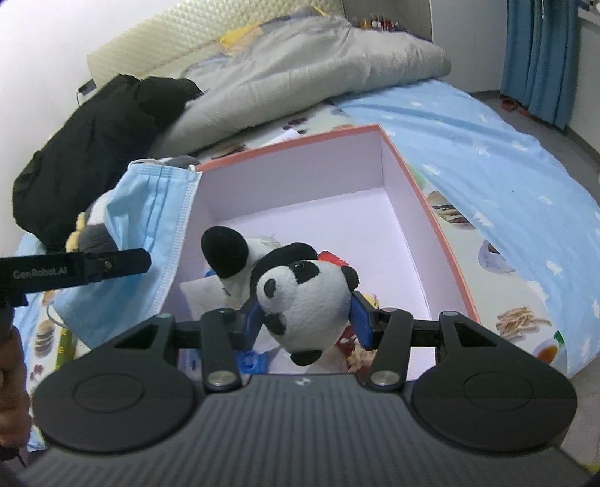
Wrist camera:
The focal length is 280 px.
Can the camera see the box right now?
Yep.
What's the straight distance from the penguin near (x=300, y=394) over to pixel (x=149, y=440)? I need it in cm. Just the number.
Not found.
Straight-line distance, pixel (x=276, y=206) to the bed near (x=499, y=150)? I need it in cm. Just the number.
46.2
